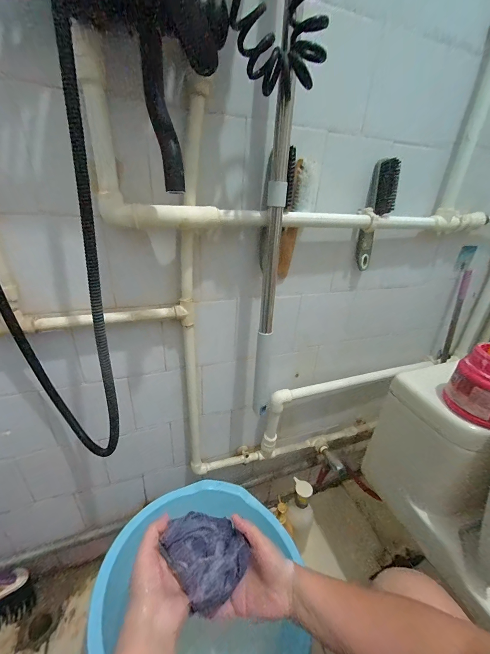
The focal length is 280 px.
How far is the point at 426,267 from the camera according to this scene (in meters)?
0.776

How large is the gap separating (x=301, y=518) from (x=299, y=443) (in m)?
0.208

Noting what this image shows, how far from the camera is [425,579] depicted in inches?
15.61

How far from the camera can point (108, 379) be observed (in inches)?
15.72

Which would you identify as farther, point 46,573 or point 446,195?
point 46,573

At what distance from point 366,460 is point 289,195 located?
1.891 feet

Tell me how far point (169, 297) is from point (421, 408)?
0.503 meters

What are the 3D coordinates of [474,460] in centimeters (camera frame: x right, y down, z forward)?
(37.7, 21.8, 45.7)

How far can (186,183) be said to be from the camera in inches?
17.01

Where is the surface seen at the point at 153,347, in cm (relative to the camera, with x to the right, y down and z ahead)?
(-18.3, 4.1, 55.5)

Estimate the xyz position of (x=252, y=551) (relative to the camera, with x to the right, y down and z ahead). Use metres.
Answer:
(0.011, 0.314, 0.390)

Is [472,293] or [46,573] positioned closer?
[46,573]

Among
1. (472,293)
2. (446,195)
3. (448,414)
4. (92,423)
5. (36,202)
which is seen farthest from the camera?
(472,293)

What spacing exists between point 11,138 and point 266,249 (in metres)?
0.375

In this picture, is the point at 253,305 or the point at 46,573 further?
the point at 46,573

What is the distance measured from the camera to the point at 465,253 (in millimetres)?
783

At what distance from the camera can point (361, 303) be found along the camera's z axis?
1.047 metres

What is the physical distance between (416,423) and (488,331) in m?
0.651

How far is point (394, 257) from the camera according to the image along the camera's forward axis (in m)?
0.829

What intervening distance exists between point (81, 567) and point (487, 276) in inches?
56.48

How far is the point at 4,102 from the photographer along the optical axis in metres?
0.336

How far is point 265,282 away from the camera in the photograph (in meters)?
0.507

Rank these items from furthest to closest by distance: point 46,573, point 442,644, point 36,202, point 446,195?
point 46,573 → point 446,195 → point 36,202 → point 442,644
